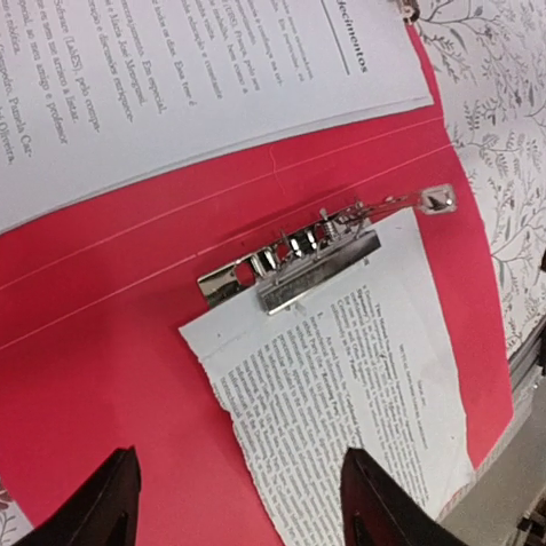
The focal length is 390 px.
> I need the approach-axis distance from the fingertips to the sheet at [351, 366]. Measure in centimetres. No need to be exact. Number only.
9
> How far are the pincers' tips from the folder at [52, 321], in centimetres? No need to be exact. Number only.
9
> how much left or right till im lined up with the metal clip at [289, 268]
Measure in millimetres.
right: 22
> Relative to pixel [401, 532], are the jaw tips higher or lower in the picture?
higher
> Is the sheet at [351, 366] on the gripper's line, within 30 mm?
no
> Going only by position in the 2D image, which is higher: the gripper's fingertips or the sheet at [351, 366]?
the sheet at [351, 366]
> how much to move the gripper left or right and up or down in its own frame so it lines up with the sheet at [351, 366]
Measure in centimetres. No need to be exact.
right: 6 and down: 4
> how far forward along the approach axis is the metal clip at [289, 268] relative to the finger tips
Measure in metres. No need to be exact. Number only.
0.09
